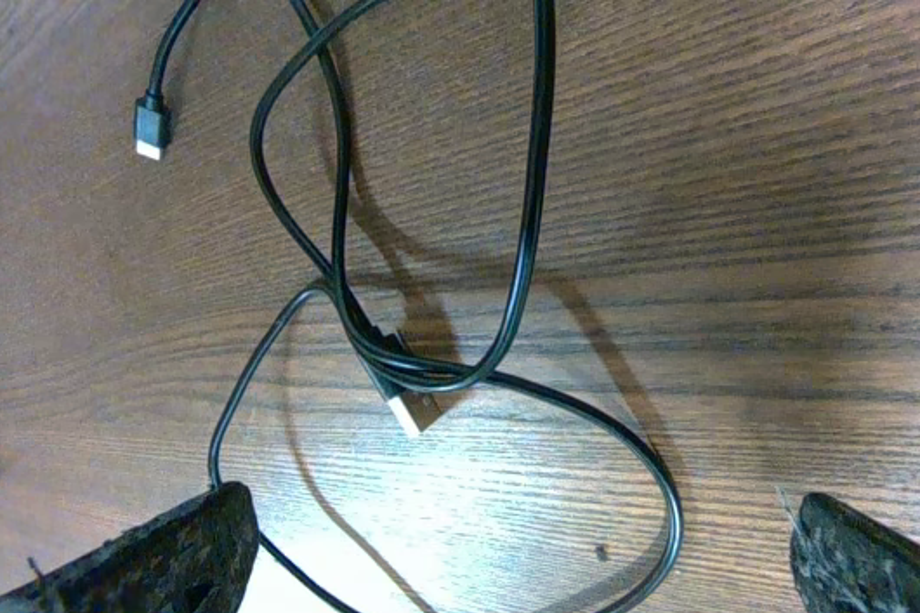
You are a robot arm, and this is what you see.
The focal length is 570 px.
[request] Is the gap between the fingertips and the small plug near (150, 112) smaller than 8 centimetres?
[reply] no
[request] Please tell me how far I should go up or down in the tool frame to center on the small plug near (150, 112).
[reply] 5.3 centimetres up
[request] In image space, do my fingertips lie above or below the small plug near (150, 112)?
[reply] below
